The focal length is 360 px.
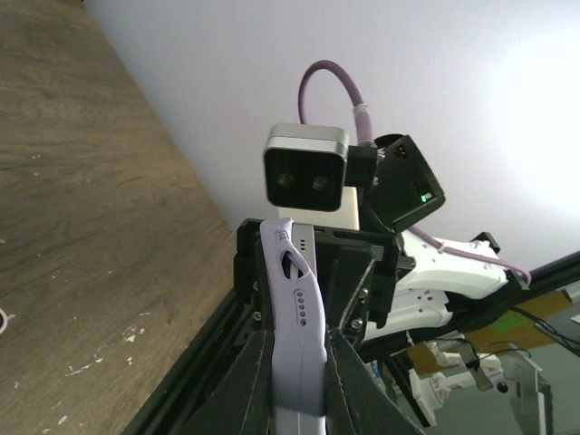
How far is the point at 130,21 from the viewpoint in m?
0.756

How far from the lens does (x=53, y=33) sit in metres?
0.580

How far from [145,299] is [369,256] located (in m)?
0.375

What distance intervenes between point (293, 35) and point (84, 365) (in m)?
0.660

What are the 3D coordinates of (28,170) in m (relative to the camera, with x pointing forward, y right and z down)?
(0.411, -0.311, -0.058)

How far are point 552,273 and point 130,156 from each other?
83.3cm

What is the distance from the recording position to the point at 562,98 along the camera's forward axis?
2.088ft

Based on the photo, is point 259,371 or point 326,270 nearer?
point 259,371

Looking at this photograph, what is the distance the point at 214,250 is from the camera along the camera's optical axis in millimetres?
677

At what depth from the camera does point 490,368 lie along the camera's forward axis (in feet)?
2.811

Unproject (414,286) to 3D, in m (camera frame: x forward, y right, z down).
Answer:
(0.401, 0.137, 0.075)

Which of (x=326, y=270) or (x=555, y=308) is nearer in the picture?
(x=326, y=270)

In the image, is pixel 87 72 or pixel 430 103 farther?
pixel 430 103

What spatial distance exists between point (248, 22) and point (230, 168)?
0.301m

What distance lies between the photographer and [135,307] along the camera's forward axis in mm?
449

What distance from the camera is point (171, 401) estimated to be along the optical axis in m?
0.429

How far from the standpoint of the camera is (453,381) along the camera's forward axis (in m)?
1.299

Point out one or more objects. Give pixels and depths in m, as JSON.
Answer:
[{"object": "lavender case", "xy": [298, 300], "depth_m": 0.094}]
